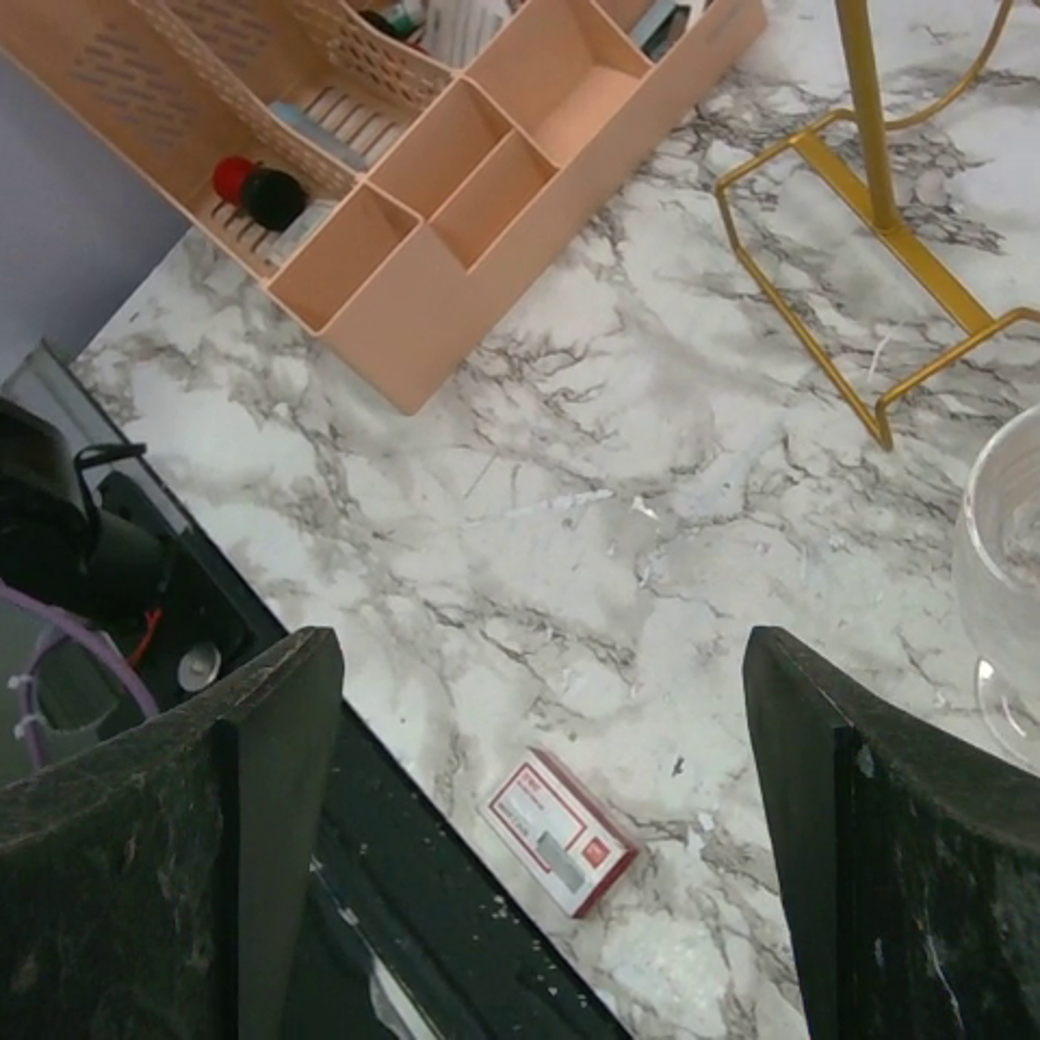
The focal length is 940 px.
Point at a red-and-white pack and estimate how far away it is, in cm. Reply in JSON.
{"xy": [544, 813], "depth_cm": 41.2}
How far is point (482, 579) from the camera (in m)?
0.49
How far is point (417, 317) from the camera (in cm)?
51.7
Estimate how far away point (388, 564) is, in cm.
52.1
